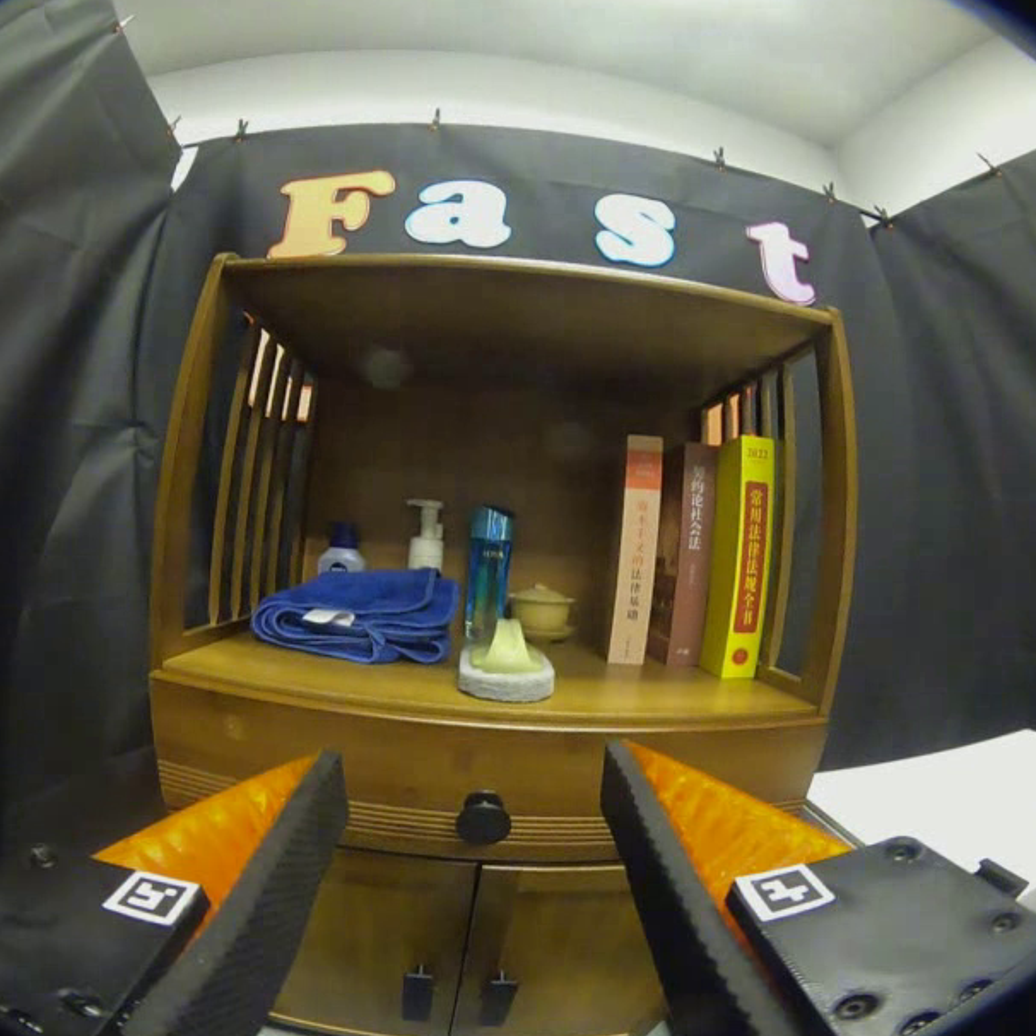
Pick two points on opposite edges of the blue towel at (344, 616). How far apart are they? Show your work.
Physical size ~ 19.9 cm
Opposite edges: (252, 616), (453, 616)
Size in the image = 453 - 252 = 201 px
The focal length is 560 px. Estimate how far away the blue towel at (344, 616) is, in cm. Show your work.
Depth = focal length * physical size / size in the image = 560 * 19.9 / 201 = 55.4 cm
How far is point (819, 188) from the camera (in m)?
1.268
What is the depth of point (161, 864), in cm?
7.6
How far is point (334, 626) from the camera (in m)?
0.503
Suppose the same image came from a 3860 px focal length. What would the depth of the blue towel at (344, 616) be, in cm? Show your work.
Depth = focal length * physical size / size in the image = 3860 * 19.9 / 201 = 382.2 cm
